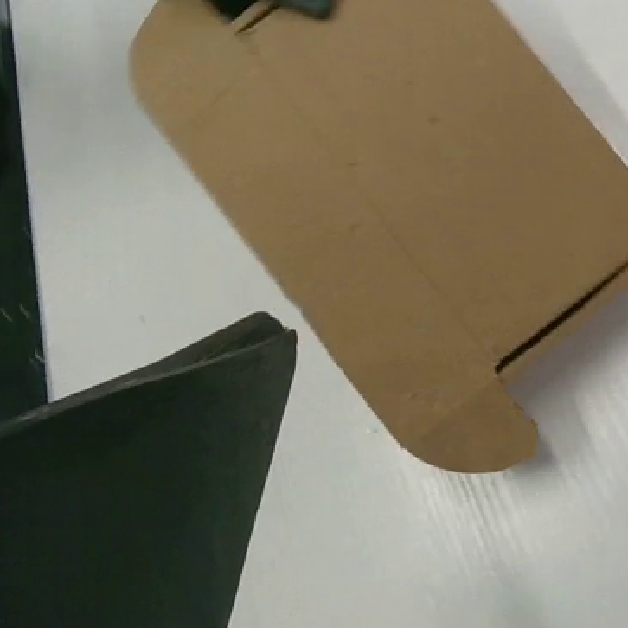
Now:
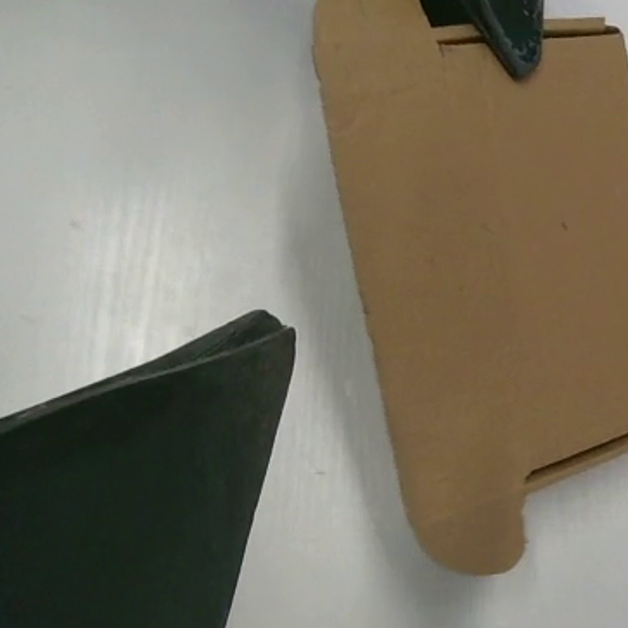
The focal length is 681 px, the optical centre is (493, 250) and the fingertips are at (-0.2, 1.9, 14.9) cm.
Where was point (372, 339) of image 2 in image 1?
[295, 303]
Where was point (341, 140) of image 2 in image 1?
[196, 159]
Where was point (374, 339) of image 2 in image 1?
[296, 303]
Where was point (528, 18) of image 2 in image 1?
out of view
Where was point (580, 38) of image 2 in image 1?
out of view
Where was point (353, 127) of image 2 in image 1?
[200, 143]
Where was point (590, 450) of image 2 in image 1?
[561, 318]
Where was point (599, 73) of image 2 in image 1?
out of view
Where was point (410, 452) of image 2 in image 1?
[371, 384]
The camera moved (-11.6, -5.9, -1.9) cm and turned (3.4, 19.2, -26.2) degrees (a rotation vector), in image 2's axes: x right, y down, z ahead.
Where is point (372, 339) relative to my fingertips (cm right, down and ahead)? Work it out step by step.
In image 1: (295, 303)
Lens distortion: small
Corrected for the turn = (295, 303) rotated by (-3.4, -19.2, 26.2) degrees = (3, 188)
Parallax in x = 3 - 372 = -369 px
Pixels from centre = 3 - 493 = -490 px
Depth = (focal length · move right - pixels from centre · move ahead) / parallax = (681 · (-11.6) - (-490) · (-1.9)) / (-369) = (-7899.6 - 931) / (-369) = -8830.6 / (-369) = 23.9 cm
Right of the camera = (x - centre x) · depth / focal length = (372 - 493) · 23.9 / 681 = -4.2 cm
Down from the camera = (y - centre y) · depth / focal length = (339 - 250) · 23.9 / 681 = 3.1 cm
From the fingertips = (right, down, depth) - fingertips = (-4.2, 3.1, 23.9) - (-0.2, 1.9, 14.9) = (-4.0, 1.2, 9.0) cm
Would the fingertips close on that exact spot? no
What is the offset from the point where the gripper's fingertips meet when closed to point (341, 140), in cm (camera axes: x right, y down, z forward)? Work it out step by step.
In image 1: (196, 159)
Lens distortion: small
Corrected for the turn = (196, 159) rotated by (-3.4, -19.2, 26.2) degrees = (-35, -22)
Parallax in x = -35 - 341 = -376 px
Pixels from centre = -35 - 493 = -528 px
Depth = (focal length · move right - pixels from centre · move ahead) / parallax = (681 · (-11.6) - (-528) · (-1.9)) / (-376) = (-7899.6 - 1003.2) / (-376) = -8902.8 / (-376) = 23.7 cm
Right of the camera = (x - centre x) · depth / focal length = (341 - 493) · 23.7 / 681 = -5.3 cm
Down from the camera = (y - centre y) · depth / focal length = (140 - 250) · 23.7 / 681 = -3.8 cm
From the fingertips = (right, down, depth) - fingertips = (-5.3, -3.8, 23.7) - (-0.2, 1.9, 14.9) = (-5.1, -5.7, 8.8) cm
Would the fingertips close on that exact spot? no
